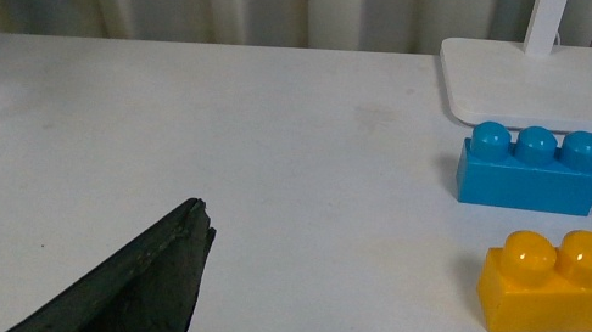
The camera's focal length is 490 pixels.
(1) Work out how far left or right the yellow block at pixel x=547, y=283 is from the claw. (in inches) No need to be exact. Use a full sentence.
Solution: The horizontal offset in the image from the tool tip to the yellow block at pixel x=547, y=283 is 3 inches to the right.
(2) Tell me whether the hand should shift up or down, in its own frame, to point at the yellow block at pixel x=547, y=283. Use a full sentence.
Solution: For pointing at the yellow block at pixel x=547, y=283, the required vertical shift in the end effector's frame is down.
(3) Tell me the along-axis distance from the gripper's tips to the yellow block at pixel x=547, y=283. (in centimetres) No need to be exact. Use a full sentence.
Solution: Along where the gripper points, the separation between its tips and the yellow block at pixel x=547, y=283 is 10 centimetres.
